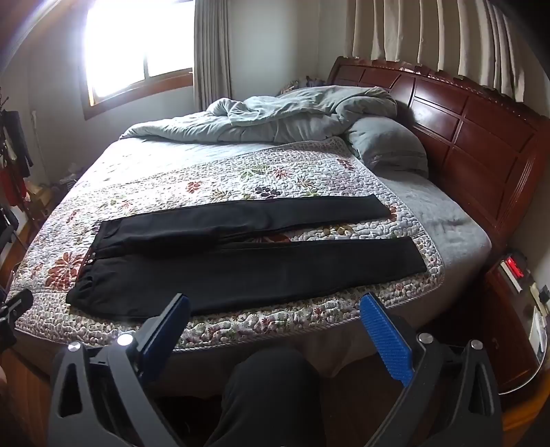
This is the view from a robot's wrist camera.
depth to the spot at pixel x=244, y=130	102.8 centimetres
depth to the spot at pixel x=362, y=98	85.7 centimetres
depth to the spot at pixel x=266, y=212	56.6 centimetres
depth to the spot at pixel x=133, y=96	149.4 centimetres
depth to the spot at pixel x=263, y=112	99.5 centimetres
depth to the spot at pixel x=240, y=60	153.8 centimetres
